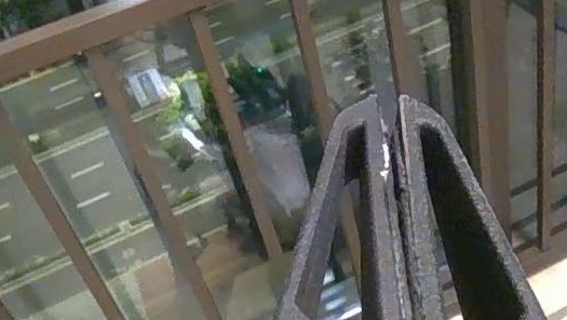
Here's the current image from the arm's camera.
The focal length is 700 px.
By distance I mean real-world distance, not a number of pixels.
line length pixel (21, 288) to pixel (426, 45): 0.649 meters
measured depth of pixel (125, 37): 0.814 meters
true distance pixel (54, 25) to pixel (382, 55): 0.437 meters
